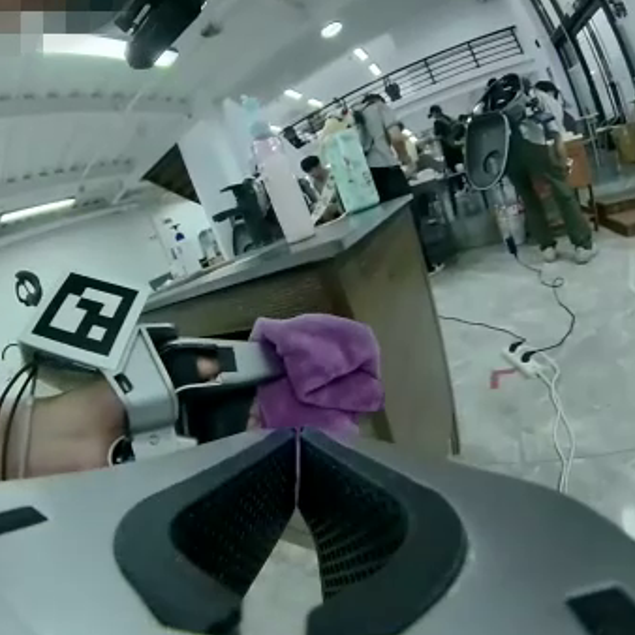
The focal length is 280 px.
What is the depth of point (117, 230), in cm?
488.7
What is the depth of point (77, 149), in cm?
299.1
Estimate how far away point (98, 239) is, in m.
4.608
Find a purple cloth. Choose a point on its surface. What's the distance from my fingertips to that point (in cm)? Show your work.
Where the fingertips would meet: at (279, 424), depth ≈ 10.7 cm
Purple cloth: at (329, 386), depth ≈ 20.3 cm
Forward = object depth − fingertip depth = 20.3 − 10.7 = 9.6 cm
Right of the fingertips ≈ 3.1 cm
Down from the fingertips ≈ 1.7 cm
Distance = √(forward² + right² + down²) = √(9.6² + 3.1² + 1.7²) = 10.2 cm
